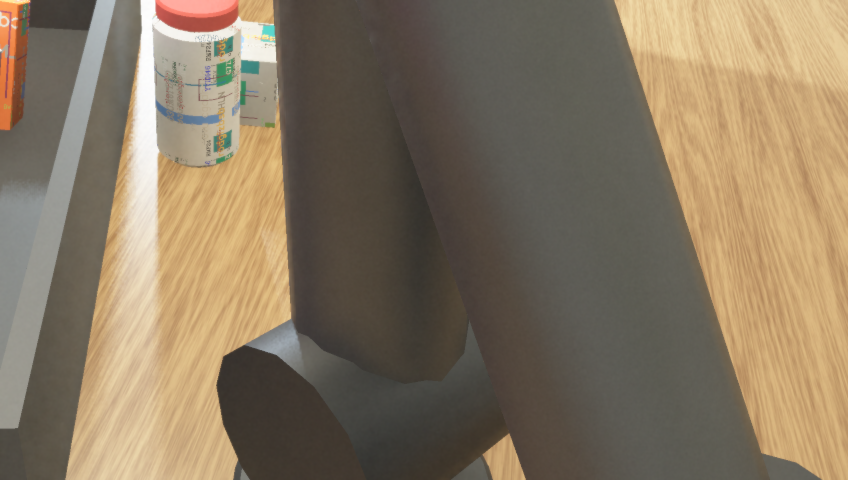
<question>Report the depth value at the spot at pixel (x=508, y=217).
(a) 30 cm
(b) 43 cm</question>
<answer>(a) 30 cm</answer>
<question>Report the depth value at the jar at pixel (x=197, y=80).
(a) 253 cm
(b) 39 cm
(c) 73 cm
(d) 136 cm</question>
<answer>(c) 73 cm</answer>
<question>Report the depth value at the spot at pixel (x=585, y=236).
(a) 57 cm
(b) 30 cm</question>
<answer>(b) 30 cm</answer>
